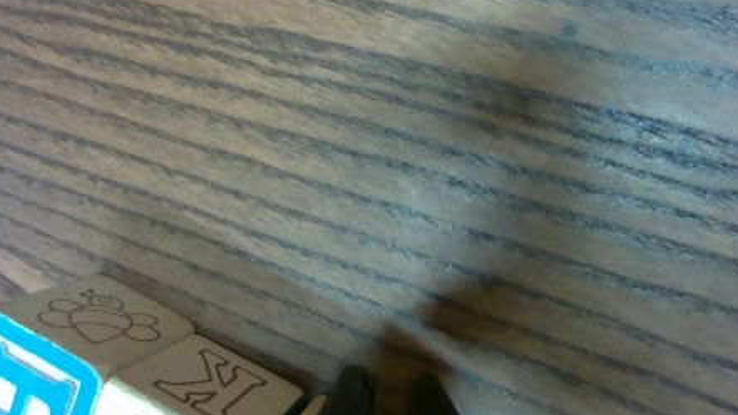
[request] Should the gripper move to the right or to the left in order to pull away from the blue-faced cube at pixel 52,342?
[reply] Right
[request] Would a person carrying the blue-faced cube at pixel 52,342 over to the wooden cube at pixel 194,412 have to move it toward the right or the left side of the photo?
[reply] Right
[request] can you tell me if the blue-faced cube at pixel 52,342 is down or up from the wooden cube at pixel 194,412 in the picture?
[reply] Up
